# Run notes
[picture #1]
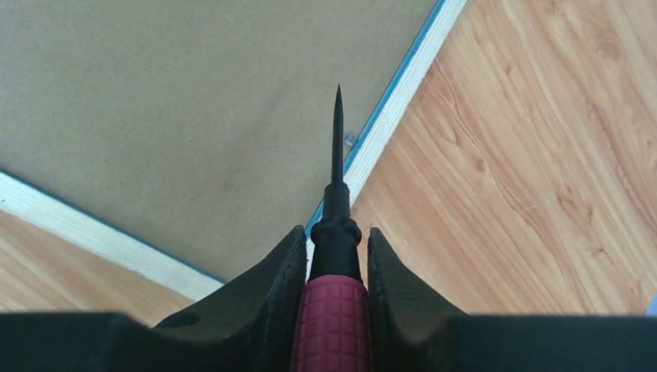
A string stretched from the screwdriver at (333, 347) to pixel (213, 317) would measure 3.8 centimetres.
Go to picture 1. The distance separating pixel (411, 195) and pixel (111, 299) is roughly 19.6 centimetres.
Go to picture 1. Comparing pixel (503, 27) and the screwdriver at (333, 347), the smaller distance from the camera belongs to the screwdriver at (333, 347).
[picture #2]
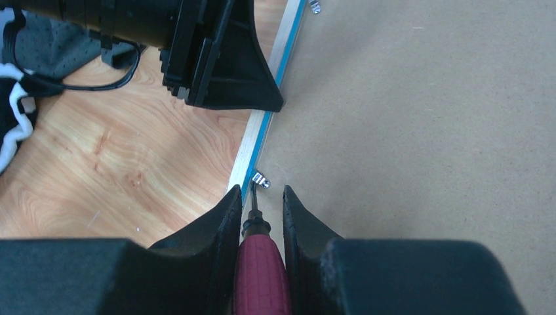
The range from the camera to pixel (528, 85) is 19.2 centimetres.
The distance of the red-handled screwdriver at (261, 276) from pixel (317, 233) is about 2.4 centimetres.
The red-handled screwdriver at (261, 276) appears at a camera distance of 9.0 centimetres.
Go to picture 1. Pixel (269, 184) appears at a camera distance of 26.8 centimetres.
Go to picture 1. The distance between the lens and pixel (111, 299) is 24.4 centimetres.
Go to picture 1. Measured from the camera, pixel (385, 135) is 29.1 centimetres away.
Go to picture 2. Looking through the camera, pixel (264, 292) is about 8.5 centimetres away.
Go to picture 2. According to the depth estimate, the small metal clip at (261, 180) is 24.3 centimetres from the camera.
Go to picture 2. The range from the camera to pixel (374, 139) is 21.8 centimetres.
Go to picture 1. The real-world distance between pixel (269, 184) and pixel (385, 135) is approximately 8.2 centimetres.
